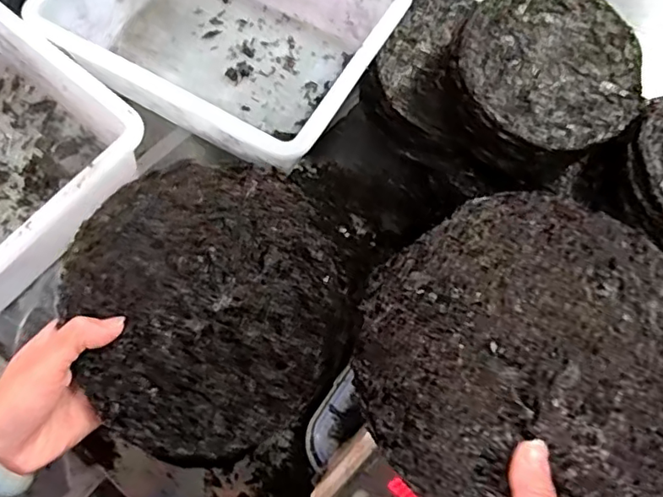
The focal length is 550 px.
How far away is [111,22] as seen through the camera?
70.4cm

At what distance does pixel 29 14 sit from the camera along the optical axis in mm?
585

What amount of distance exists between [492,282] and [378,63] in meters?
0.43

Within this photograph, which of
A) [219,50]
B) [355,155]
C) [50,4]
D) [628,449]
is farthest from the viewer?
[355,155]

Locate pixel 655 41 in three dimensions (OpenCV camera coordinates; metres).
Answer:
(0.586, -0.376, 1.043)

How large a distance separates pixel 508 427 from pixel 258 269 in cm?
19.7

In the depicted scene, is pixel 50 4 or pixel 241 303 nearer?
pixel 241 303

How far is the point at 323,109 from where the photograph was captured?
1.857 feet

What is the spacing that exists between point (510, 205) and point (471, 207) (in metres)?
0.03

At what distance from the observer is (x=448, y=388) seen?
14.21 inches

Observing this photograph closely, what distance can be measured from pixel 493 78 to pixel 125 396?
1.664 ft

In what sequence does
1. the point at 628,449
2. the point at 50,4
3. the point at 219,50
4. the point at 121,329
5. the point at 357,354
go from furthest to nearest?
the point at 219,50 → the point at 50,4 → the point at 357,354 → the point at 121,329 → the point at 628,449

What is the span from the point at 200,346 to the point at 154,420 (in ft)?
0.18

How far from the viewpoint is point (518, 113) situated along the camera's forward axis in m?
0.62

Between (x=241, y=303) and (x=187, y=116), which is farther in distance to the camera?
(x=187, y=116)

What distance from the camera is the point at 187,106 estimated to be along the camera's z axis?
635mm

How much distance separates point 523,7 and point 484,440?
52.5cm

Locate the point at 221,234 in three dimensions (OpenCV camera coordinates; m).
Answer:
(-0.081, -0.010, 0.402)

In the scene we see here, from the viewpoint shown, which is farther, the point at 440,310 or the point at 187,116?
the point at 187,116

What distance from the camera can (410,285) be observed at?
0.39 m

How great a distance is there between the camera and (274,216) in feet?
1.40

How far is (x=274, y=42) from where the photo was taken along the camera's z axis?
2.378ft

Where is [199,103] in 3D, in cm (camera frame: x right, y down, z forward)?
(-15.4, -16.9, 63.1)
